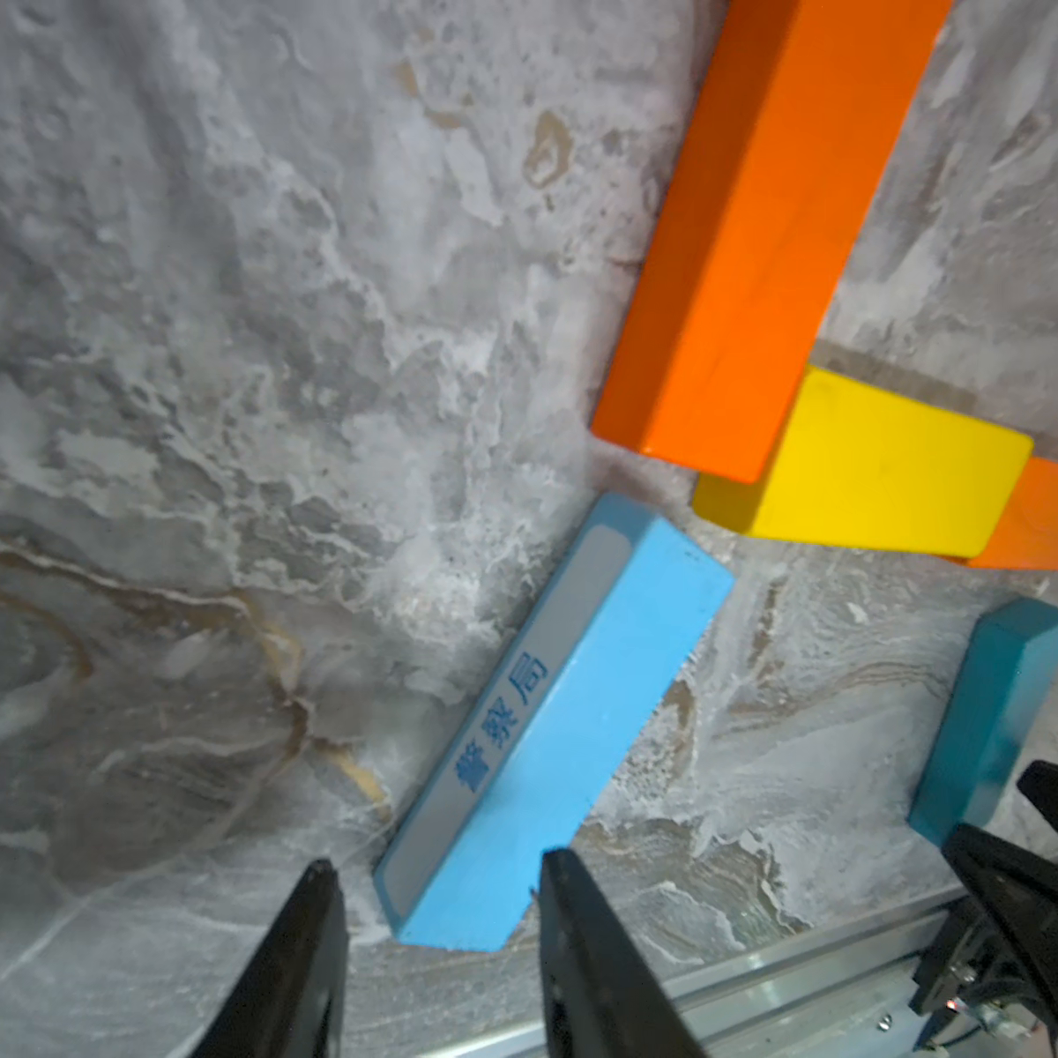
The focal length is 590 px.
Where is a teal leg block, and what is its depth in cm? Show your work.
Location: (1018, 641)
Edges: (932, 840), (1037, 600)
Size in the image = √((1037 − 932)² + (840 − 600)²) = 262 px
True size ≈ 9.1 cm
Distance = focal length × true size ÷ size in the image = 590 × 9.1 ÷ 262 = 20.5 cm
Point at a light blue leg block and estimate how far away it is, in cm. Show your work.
Location: (637, 592)
Edges: (420, 944), (674, 528)
Size in the image = √((674 − 420)² + (944 − 528)²) = 487 px
True size ≈ 8.5 cm
Distance = focal length × true size ÷ size in the image = 590 × 8.5 ÷ 487 = 10.3 cm
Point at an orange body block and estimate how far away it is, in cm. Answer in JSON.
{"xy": [813, 75], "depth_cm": 8.1}
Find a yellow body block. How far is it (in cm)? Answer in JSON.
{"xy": [890, 475], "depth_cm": 12.0}
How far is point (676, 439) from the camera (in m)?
0.09
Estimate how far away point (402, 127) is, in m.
0.07
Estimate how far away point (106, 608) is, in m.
0.08
